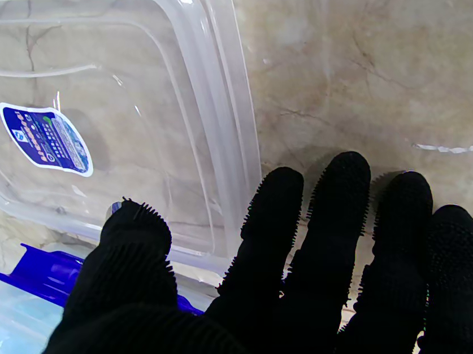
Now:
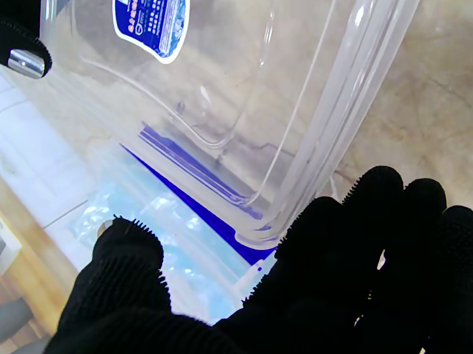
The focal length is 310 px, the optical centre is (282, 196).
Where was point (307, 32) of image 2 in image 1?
[149, 100]
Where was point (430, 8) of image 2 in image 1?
[249, 44]
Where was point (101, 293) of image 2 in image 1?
on the gripper
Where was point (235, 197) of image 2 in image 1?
hidden
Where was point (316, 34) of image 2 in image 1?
[158, 99]
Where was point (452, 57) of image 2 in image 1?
[291, 83]
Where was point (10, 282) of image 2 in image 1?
out of view
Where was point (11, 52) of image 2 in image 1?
out of view
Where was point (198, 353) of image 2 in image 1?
on the gripper
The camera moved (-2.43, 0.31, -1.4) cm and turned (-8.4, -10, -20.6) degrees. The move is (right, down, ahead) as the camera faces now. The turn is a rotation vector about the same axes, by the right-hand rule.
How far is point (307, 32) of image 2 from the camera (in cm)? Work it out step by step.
In image 1: (149, 100)
Lens distortion: small
Without the rotation = (149, 100) rotated by (8.4, 10, 20.6) degrees = (252, 21)
Parallax in x = 252 - 307 = -55 px
Pixels from centre = 252 - 282 = -30 px
Depth = (focal length * move right - pixels from centre * move ahead) / parallax = (310 * (-2.43) - (-30) * (-1.4)) / (-55) = (-753.3 - 42) / (-55) = -795.3 / (-55) = 14.5 cm
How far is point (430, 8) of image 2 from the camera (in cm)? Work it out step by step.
In image 1: (249, 44)
Lens distortion: small
Without the rotation = (249, 44) rotated by (8.4, 10, 20.6) degrees = (372, -11)
Parallax in x = 372 - 430 = -58 px
Pixels from centre = 372 - 282 = 90 px
Depth = (focal length * move right - pixels from centre * move ahead) / parallax = (310 * (-2.43) - 90 * (-1.4)) / (-58) = (-753.3 - (-126)) / (-58) = -627.3 / (-58) = 10.8 cm
